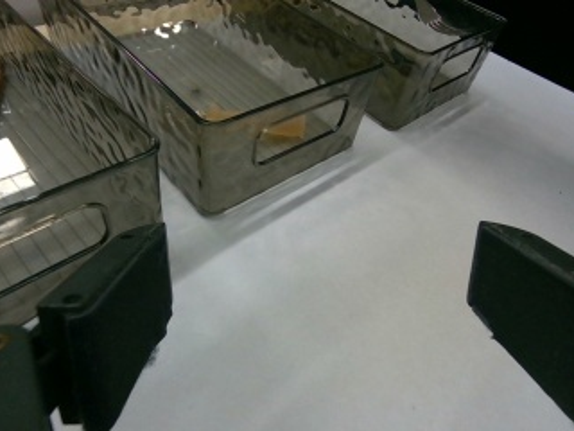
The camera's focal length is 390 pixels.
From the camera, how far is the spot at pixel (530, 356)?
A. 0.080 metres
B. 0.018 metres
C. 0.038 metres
A. 0.080 metres
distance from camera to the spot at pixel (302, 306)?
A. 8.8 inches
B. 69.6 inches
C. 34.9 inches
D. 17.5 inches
A. 8.8 inches
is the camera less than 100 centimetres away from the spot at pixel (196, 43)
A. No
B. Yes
B. Yes
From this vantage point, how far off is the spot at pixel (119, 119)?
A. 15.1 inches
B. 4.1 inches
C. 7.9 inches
C. 7.9 inches
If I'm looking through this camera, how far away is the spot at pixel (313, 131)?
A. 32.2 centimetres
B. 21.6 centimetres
A. 32.2 centimetres
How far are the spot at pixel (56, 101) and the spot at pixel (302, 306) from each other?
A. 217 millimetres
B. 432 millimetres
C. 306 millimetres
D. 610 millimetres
A. 217 millimetres
